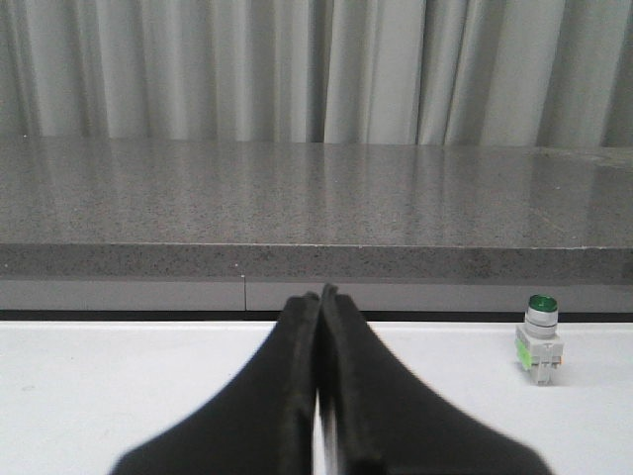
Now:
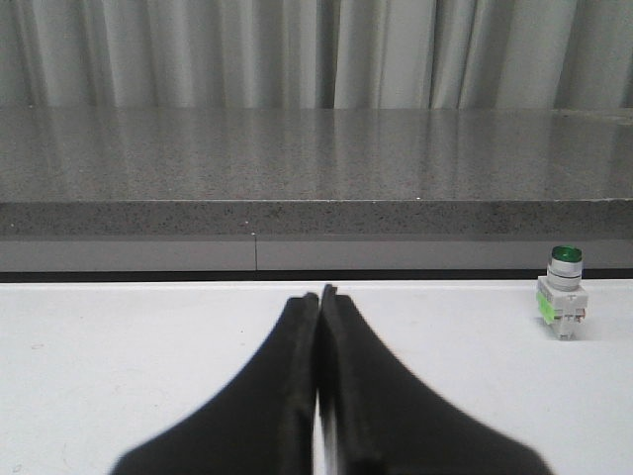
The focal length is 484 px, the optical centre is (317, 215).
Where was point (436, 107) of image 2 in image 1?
[423, 143]
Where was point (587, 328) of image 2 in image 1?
[564, 374]
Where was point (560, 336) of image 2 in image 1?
[537, 382]
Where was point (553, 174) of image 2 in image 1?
[532, 220]
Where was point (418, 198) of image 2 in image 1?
[403, 243]
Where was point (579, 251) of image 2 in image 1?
[554, 301]
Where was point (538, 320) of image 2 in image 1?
[517, 365]
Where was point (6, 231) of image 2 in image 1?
[0, 271]
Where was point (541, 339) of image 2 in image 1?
[520, 385]
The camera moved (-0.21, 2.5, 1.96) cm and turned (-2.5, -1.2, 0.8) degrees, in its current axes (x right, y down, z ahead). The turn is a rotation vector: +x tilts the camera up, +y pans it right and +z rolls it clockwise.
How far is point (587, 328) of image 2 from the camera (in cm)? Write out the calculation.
In image 1: (564, 374)
Lens distortion: small
Without the rotation = (564, 374) rotated by (2.5, 1.2, -0.8) degrees = (576, 349)
Disparity in y = 349 - 328 = 21 px
Pixels from centre = 349 - 215 = 134 px
Depth = (focal length · move down - pixels from centre · move ahead) / disparity = (484 · 2.5 - 134 · 1.96) / 21 = (1210 - 262.64) / 21 = 947.36 / 21 = 45.1 cm
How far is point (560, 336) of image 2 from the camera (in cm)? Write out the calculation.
In image 1: (537, 382)
Lens distortion: small
Without the rotation = (537, 382) rotated by (2.5, 1.2, -0.8) degrees = (548, 357)
Disparity in y = 357 - 336 = 21 px
Pixels from centre = 357 - 215 = 142 px
Depth = (focal length · move down - pixels from centre · move ahead) / disparity = (484 · 2.5 - 142 · 1.96) / 21 = (1210 - 278.32) / 21 = 931.68 / 21 = 44.4 cm
